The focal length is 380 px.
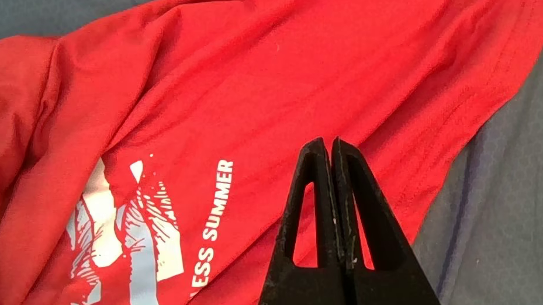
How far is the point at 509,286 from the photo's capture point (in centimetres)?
26.0

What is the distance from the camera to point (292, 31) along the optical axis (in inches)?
10.66

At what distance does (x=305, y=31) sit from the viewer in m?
0.27

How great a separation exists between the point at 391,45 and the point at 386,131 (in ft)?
0.20

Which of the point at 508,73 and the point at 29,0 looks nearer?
the point at 508,73

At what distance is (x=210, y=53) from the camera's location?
0.904 feet

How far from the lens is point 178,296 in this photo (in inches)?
11.08

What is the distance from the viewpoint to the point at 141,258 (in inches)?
11.42

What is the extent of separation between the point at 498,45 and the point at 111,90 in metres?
0.27

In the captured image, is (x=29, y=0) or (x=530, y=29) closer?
(x=530, y=29)

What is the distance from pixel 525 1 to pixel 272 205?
8.74 inches

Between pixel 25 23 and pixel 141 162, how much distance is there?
0.489 ft

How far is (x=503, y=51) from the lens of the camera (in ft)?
0.78

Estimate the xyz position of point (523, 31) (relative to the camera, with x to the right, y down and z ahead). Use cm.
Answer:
(16.8, -8.0, 23.8)

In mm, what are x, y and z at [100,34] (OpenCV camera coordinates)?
(-126, -87, 286)

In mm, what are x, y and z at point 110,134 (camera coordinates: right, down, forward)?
(-119, -13, 287)

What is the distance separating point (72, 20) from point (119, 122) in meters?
0.09

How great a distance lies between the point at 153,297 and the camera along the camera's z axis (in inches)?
11.21

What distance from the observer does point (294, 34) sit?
0.889 ft

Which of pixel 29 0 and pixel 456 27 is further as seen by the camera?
pixel 29 0

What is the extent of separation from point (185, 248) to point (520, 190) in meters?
0.25
